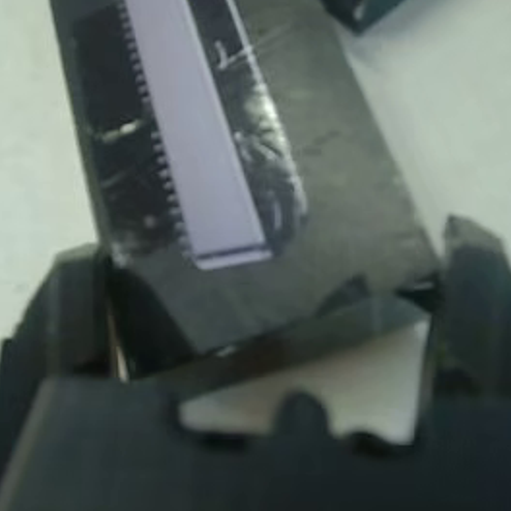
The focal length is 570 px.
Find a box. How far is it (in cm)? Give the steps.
Location: (262, 235)
Edges: (88, 175), (353, 77)
Apparent size = √((353 - 88)² + (175 - 77)²) = 283 px
Physical size ≈ 5.3 cm
Depth = focal length · physical size / apparent size = 570 · 5.3 / 283 = 10.7 cm
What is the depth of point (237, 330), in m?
0.09
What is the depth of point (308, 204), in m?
0.10
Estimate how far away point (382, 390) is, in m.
0.11
